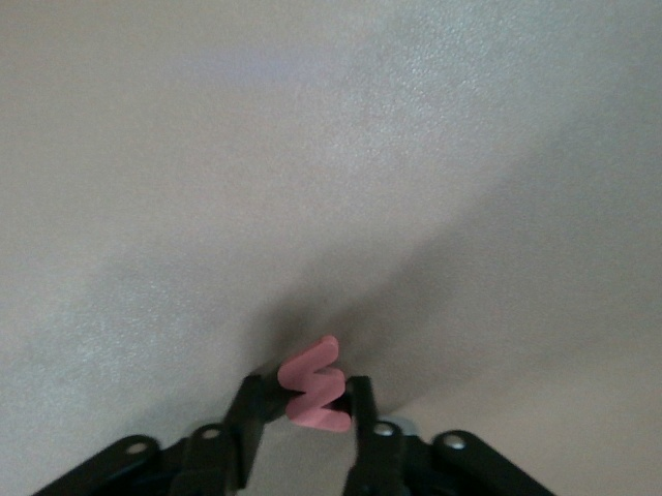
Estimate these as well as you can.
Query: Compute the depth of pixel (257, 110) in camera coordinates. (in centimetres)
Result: 14.4 cm
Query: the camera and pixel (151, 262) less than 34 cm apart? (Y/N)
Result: Y
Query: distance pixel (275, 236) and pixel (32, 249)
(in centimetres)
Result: 9.3 cm
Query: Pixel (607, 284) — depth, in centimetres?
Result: 15.1 cm
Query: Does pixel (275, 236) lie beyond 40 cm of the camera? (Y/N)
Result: N
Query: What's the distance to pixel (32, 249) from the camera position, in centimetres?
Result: 15.0 cm
